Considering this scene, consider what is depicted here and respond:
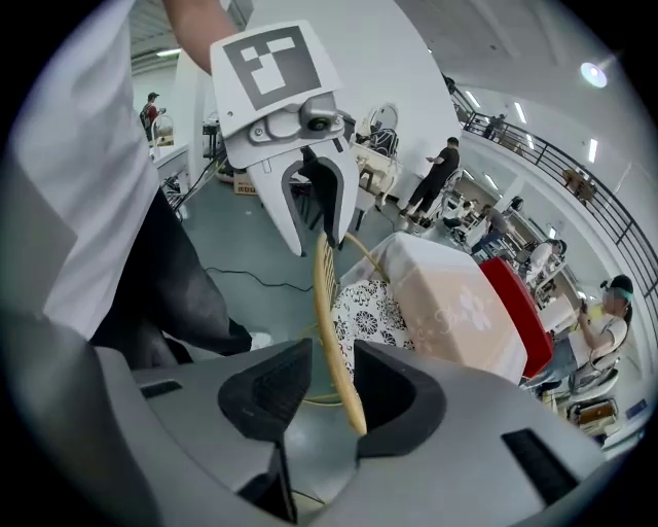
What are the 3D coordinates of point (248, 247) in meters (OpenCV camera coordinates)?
(-0.628, -0.123, 1.069)

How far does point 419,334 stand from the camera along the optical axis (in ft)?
1.233

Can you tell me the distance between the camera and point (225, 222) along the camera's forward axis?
3.736 ft

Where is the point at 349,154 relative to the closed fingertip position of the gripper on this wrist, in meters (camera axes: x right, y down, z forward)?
(0.023, -0.160, 0.027)

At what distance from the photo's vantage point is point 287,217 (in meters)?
0.138

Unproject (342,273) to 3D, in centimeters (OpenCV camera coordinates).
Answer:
(8.6, 7.6, 126.7)

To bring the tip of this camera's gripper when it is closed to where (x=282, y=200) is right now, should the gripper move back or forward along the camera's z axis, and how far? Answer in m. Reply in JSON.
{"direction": "forward", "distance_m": 0.023}

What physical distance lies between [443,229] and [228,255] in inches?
171.38

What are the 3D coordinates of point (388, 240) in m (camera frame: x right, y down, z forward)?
(0.200, -0.085, 0.537)

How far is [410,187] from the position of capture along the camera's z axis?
273.0cm

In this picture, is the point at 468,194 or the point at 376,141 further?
the point at 468,194

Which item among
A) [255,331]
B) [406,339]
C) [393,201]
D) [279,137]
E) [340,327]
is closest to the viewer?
[279,137]

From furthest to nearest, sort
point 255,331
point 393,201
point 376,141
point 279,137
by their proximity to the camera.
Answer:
point 393,201 > point 376,141 > point 255,331 > point 279,137

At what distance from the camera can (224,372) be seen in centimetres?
5.2

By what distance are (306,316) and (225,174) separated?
5.649ft

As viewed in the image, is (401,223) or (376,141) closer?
(376,141)

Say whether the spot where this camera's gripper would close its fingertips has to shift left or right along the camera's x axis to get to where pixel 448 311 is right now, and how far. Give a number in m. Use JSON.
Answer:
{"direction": "right", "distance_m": 0.308}

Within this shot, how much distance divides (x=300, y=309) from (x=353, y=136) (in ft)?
6.659

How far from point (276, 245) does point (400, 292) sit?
99.6 centimetres

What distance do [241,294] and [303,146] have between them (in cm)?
95.0

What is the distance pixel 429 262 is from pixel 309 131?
0.495 m

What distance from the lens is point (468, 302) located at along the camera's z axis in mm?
403

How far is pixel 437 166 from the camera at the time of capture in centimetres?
200.5

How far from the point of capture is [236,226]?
115.2cm

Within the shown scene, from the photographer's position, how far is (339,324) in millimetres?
397

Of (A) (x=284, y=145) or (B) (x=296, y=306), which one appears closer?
(A) (x=284, y=145)

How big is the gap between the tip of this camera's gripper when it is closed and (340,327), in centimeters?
31.0
